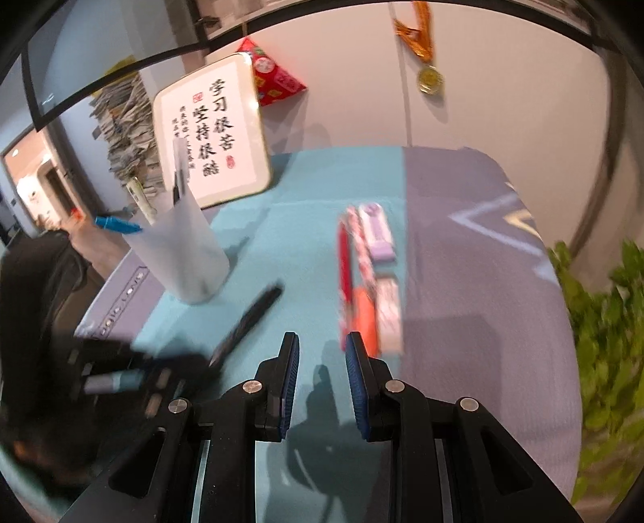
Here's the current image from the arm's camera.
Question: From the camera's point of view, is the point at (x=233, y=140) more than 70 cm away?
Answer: nope

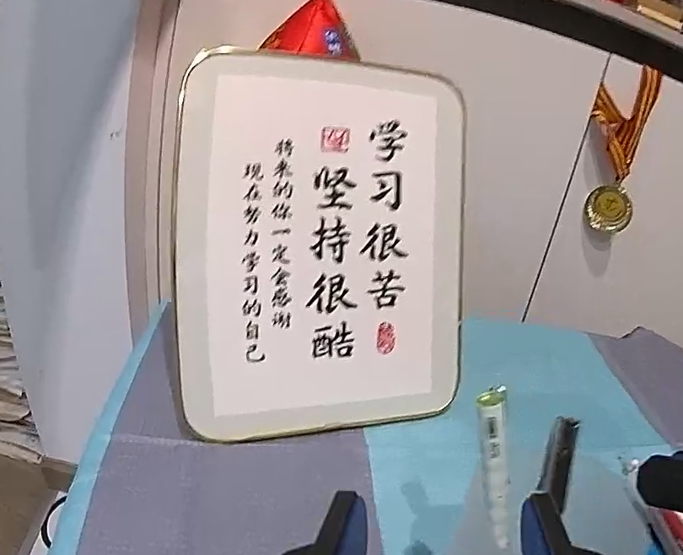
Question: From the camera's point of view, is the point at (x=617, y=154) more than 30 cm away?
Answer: yep

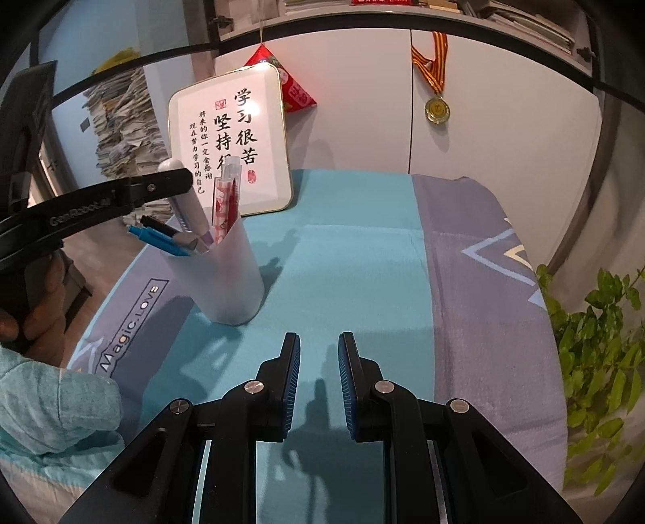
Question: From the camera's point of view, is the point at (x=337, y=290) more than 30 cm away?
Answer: nope

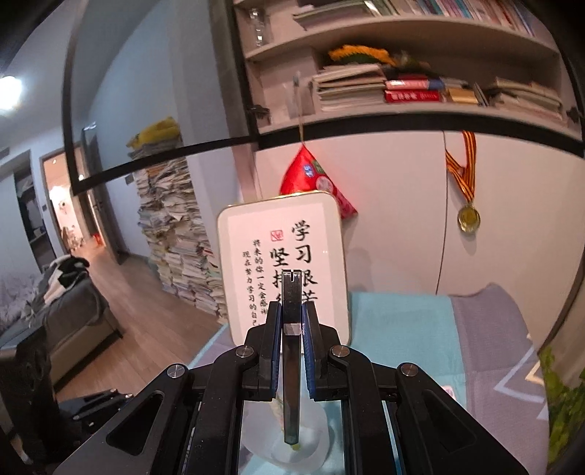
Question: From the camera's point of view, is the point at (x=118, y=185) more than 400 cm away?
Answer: nope

